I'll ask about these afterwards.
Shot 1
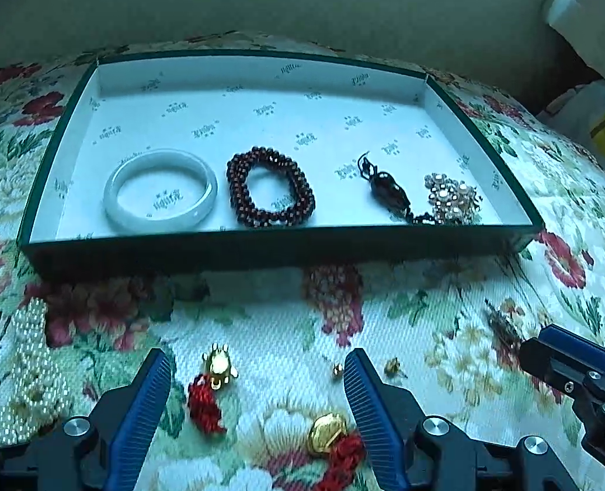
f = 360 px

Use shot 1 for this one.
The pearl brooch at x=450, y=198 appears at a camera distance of 25.2 cm.
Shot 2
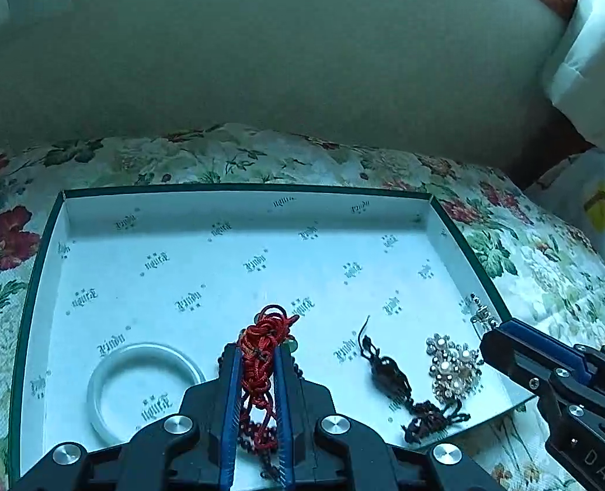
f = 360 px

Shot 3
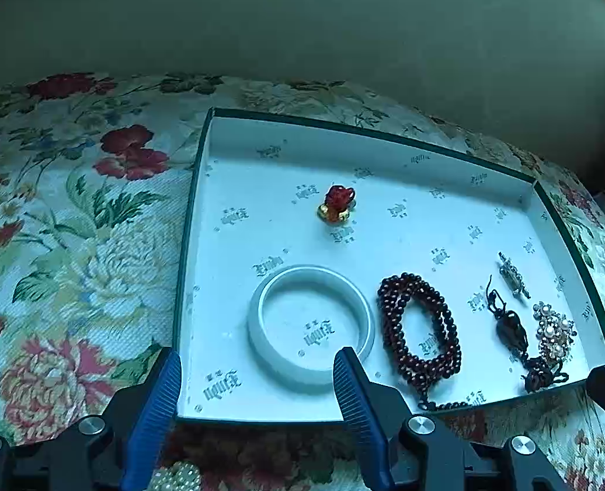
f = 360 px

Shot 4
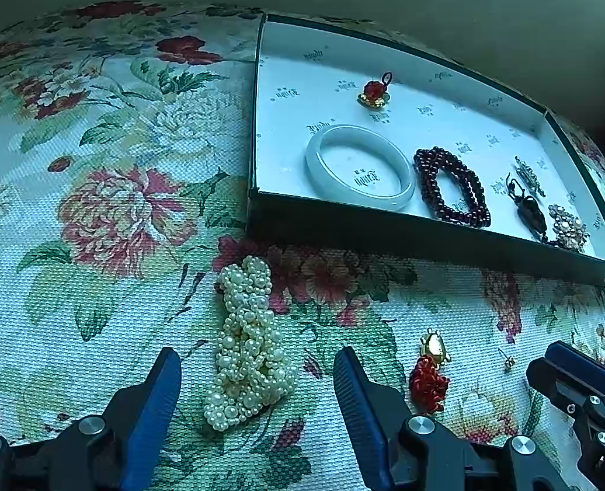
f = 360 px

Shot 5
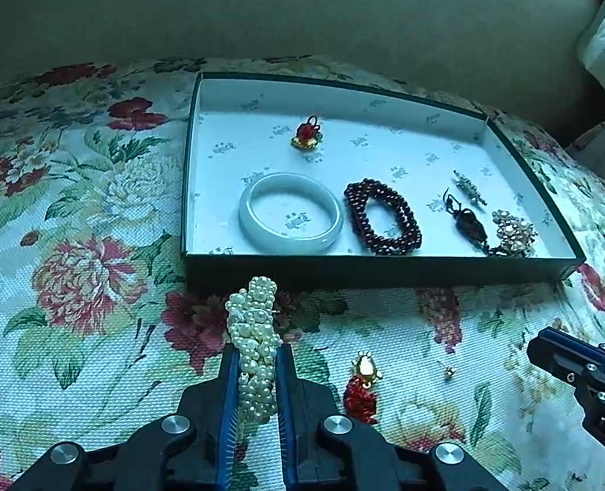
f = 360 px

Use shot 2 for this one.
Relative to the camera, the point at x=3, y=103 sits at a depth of 30.6 cm.
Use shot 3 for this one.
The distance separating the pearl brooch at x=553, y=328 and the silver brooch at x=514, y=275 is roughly 5.5 cm.
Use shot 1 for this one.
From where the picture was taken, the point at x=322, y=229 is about 16.9 cm away.
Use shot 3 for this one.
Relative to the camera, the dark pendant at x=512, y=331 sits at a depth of 21.6 cm.
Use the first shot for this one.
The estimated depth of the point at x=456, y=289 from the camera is 21.4 cm.
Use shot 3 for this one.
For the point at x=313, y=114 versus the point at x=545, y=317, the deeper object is the point at x=313, y=114.
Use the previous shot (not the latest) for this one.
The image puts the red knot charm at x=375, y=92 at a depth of 25.9 cm.
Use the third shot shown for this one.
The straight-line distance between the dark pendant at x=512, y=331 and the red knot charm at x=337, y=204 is 15.3 cm.
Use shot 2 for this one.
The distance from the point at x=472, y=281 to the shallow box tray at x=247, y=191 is 20.4 cm.
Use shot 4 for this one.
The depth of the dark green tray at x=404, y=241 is 17.6 cm.
